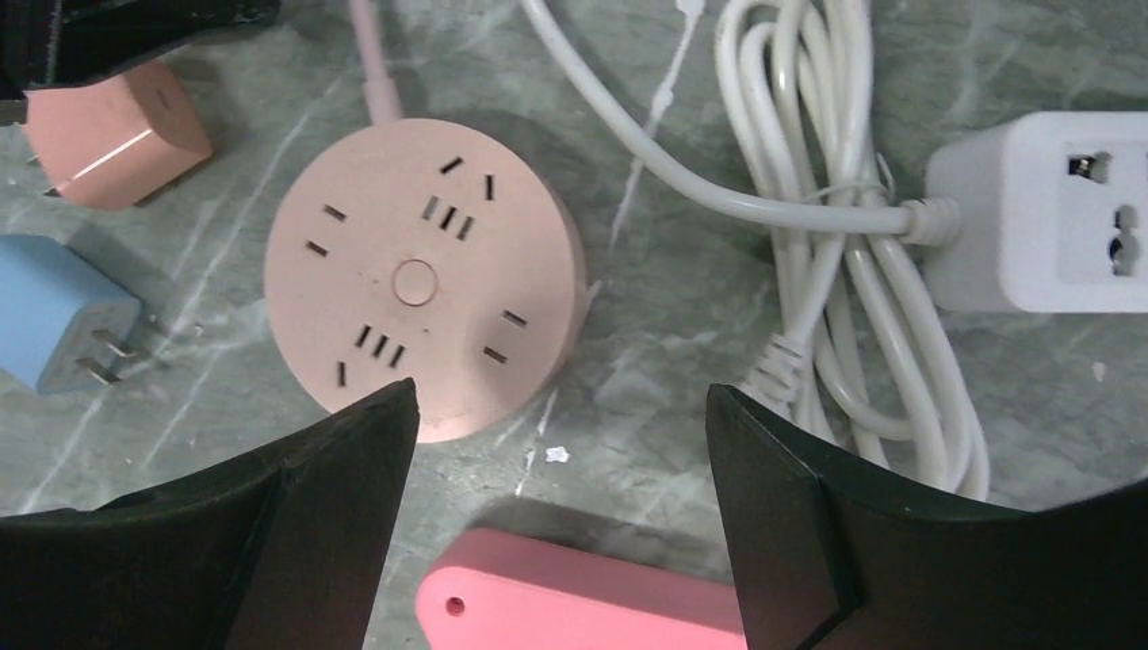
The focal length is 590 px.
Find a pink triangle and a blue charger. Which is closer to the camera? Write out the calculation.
Pink triangle: at (582, 603), depth ≈ 17.7 cm
Blue charger: at (61, 325), depth ≈ 19.8 cm
Compare the depths: 17.7 < 19.8
Answer: pink triangle
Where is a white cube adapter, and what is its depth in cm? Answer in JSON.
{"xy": [1043, 210], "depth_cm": 14.1}
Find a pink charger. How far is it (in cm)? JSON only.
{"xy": [115, 129], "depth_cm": 19.1}
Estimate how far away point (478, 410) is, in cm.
18.1
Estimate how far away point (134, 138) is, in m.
0.19
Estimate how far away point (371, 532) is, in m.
0.12
